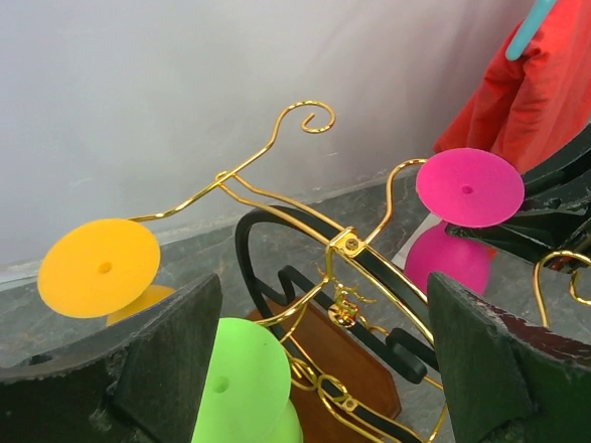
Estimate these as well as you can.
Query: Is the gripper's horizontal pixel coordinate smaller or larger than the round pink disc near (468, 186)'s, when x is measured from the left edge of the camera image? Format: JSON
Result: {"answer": "smaller"}
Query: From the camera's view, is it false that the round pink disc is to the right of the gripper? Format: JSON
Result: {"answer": "no"}
